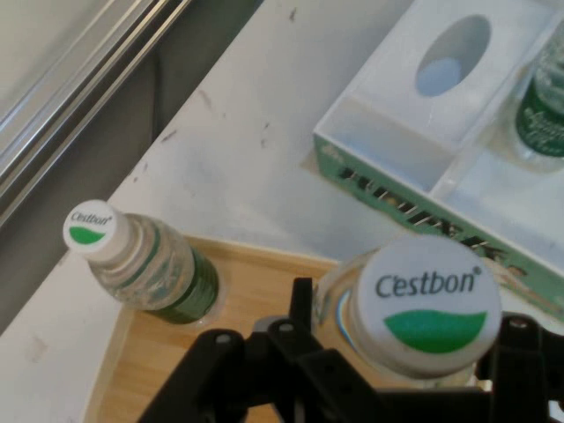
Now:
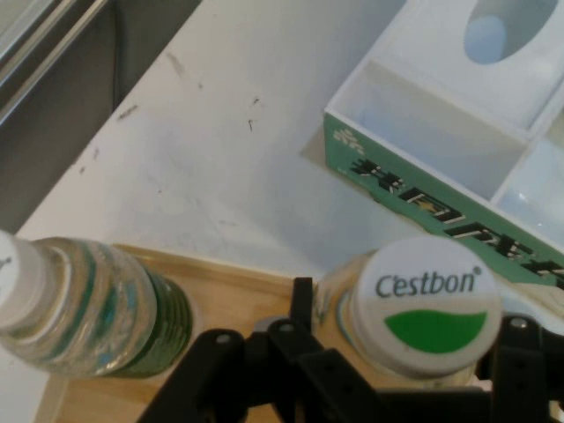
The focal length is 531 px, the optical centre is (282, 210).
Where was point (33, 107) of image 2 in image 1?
[89, 133]
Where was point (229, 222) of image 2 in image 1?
[246, 217]
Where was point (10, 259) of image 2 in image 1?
[111, 217]
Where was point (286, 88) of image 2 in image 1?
[291, 115]
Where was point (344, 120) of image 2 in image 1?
[328, 138]
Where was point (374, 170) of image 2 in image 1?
[352, 175]
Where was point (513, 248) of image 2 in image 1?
[451, 229]
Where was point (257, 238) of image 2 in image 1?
[268, 228]
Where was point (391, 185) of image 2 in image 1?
[366, 186]
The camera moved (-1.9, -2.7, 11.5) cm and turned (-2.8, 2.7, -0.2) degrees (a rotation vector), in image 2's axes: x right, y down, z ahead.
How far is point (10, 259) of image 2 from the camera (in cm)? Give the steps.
Match in image 1: (111, 217)
Lens distortion: small
Corrected for the turn = (111, 217) rotated by (2.8, -2.7, 0.2) degrees = (83, 190)
Shift in x = 83 - 10 = 73 px
Pixels from centre = 83 - 282 = -199 px
Depth = (focal length × move right - pixels from centre × move ahead) / shift = (531 × (-1.9) - (-199) × 11.5) / 73 = (-1008.9 - (-2288.5)) / 73 = 1279.6 / 73 = 17.5 cm
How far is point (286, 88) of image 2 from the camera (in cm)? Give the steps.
Match in image 1: (291, 115)
Lens distortion: small
Corrected for the turn = (291, 115) rotated by (2.8, -2.7, 0.2) degrees = (266, 88)
Shift in x = 266 - 286 = -20 px
Pixels from centre = 266 - 282 = -16 px
Depth = (focal length × move right - pixels from centre × move ahead) / shift = (531 × (-1.9) - (-16) × 11.5) / (-20) = (-1008.9 - (-184)) / (-20) = -824.9 / (-20) = 41.2 cm
